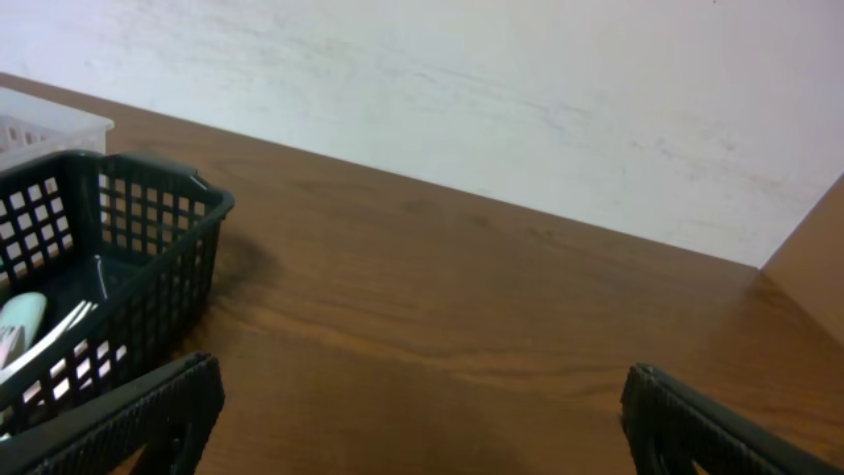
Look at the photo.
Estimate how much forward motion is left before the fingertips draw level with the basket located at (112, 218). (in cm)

~22.2 cm.

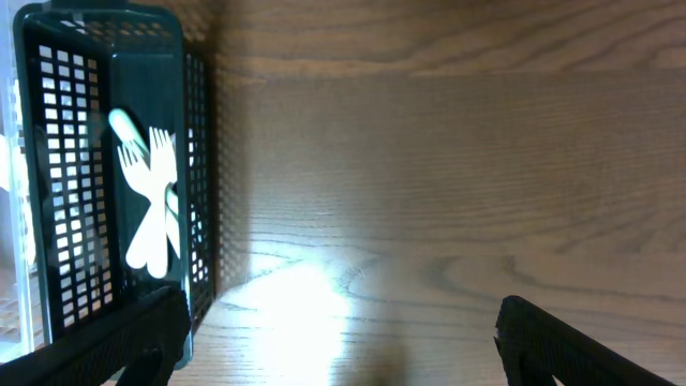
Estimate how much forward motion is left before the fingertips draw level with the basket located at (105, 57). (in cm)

~28.3 cm.

